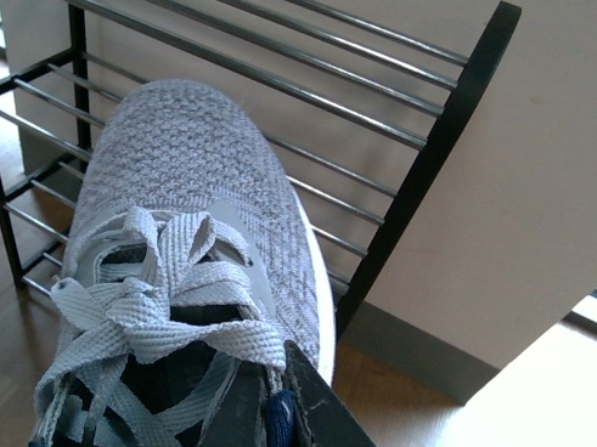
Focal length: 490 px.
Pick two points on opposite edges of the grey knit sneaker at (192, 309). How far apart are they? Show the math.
True span ≈ 7.1 cm
Edges: (54, 288), (318, 329)
Apparent span = √((318 - 54)² + (329 - 288)²) = 267 px
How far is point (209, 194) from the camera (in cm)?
15.4
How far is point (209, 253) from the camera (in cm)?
11.5
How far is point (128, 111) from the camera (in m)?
0.186
